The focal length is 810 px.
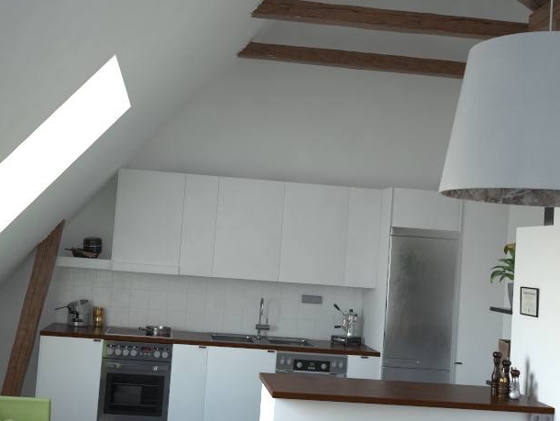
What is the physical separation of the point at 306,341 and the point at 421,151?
217cm

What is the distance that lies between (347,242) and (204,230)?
130 centimetres

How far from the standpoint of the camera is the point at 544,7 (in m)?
5.45

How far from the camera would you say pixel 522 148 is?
2541 millimetres

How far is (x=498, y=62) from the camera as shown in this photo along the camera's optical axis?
2.67 meters

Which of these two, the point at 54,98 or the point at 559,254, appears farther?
the point at 559,254

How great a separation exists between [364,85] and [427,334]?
249 centimetres

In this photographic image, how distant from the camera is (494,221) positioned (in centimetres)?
732

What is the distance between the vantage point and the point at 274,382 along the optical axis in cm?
502

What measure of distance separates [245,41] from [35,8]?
15.7 ft

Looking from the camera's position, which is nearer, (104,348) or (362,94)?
(104,348)

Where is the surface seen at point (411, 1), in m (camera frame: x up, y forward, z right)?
(2.08, 8.10, 1.31)

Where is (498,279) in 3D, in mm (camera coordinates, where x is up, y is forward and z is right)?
(-608, 7303, 1930)

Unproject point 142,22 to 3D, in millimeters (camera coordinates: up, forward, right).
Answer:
(874, 3745, -640)

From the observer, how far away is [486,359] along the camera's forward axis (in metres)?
7.25

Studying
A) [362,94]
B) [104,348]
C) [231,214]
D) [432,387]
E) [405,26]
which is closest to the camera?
[432,387]

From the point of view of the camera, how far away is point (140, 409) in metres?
6.84

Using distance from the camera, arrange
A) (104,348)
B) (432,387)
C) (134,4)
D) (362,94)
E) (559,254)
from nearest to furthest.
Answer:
1. (134,4)
2. (559,254)
3. (432,387)
4. (104,348)
5. (362,94)

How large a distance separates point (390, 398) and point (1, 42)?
3148 mm

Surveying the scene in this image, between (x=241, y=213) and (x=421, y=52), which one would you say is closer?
(x=241, y=213)

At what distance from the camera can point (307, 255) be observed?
290 inches

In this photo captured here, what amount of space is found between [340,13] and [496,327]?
312 centimetres

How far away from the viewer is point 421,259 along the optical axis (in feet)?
23.6
